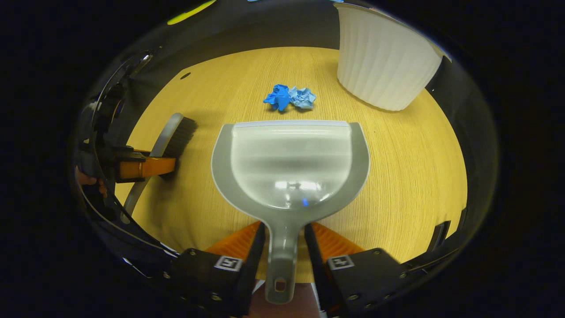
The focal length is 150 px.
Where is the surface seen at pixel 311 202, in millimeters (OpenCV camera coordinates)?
(33, 53, 158)

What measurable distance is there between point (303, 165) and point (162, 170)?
0.699 ft

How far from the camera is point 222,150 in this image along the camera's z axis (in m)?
0.170

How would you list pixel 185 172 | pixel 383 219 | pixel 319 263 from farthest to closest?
pixel 185 172, pixel 383 219, pixel 319 263

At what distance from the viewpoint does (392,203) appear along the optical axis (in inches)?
5.76

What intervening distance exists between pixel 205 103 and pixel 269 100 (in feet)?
0.516

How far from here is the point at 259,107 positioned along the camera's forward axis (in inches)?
8.79

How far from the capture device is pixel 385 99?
170 millimetres

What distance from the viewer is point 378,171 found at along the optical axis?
0.543 ft

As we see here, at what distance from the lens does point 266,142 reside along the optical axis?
179 millimetres

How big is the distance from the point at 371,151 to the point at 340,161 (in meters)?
0.061

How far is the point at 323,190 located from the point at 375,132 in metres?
0.137

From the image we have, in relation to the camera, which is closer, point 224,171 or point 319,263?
point 319,263

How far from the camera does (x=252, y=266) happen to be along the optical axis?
76 millimetres

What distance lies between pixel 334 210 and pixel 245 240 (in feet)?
0.311

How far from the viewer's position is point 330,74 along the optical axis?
0.244 meters

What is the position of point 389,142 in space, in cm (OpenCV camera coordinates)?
(16.9, -3.6, 17.8)

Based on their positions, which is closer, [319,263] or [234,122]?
[319,263]

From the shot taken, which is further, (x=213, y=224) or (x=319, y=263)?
(x=213, y=224)

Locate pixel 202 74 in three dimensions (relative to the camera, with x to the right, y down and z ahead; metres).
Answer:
(-0.258, -0.317, 0.309)

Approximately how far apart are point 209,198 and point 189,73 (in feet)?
1.739

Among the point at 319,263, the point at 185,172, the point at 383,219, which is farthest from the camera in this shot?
the point at 185,172

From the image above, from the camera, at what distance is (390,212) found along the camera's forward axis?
14.3 cm
